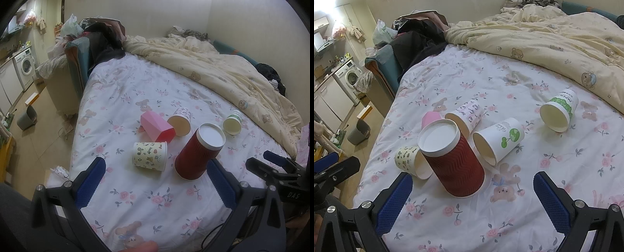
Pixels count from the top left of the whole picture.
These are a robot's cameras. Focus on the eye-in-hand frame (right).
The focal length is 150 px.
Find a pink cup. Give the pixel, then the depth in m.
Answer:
(430,116), 0.350 m

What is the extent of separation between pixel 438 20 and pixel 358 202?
54.21 inches

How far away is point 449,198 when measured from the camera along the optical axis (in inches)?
9.91

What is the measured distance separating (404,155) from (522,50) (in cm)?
50.6

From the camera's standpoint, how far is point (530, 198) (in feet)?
0.685

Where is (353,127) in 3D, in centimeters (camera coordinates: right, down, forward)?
(-124.4, 0.6, 123.2)

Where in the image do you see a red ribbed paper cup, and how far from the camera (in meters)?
(452, 158), 0.188 meters

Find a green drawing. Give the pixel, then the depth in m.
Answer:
(504,144), 0.246 m

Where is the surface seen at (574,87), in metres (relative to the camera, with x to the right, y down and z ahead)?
(0.300, -0.112, 0.335)

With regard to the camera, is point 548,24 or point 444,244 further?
point 548,24

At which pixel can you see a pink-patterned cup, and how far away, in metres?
[465,115], 0.312 metres

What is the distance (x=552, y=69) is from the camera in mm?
400

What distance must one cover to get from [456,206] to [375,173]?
227mm

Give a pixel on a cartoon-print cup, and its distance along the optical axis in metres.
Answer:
(411, 162), 0.258 metres

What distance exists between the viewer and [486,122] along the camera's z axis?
358mm

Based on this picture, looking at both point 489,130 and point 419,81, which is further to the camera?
point 419,81

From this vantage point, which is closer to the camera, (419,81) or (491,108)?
(491,108)

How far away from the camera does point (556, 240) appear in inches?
5.43

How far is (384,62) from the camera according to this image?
54.7 centimetres

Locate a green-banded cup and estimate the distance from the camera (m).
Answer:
(560,110), 0.240 m

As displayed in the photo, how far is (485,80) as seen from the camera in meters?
0.490

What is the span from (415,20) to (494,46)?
33.02 inches

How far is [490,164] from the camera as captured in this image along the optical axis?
0.275 m
